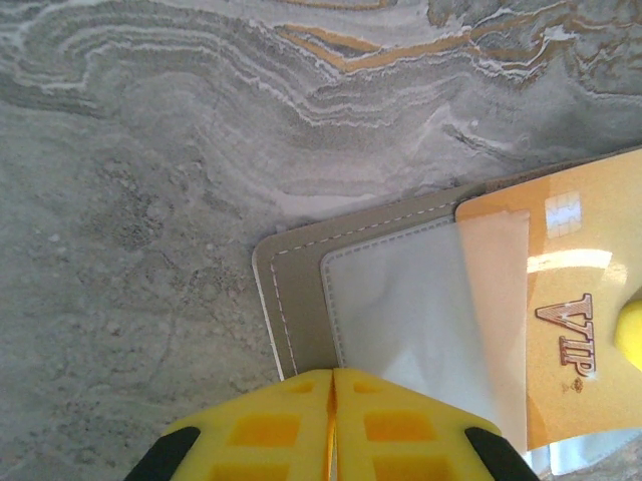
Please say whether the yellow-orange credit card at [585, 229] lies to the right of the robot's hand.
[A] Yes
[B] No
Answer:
A
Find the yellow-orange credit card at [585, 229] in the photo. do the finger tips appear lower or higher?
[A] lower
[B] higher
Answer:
A
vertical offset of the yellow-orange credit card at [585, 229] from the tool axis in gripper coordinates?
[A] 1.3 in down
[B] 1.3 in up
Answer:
B
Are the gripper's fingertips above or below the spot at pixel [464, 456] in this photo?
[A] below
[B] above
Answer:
B
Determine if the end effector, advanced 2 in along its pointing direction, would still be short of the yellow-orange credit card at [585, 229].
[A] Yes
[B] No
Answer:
B
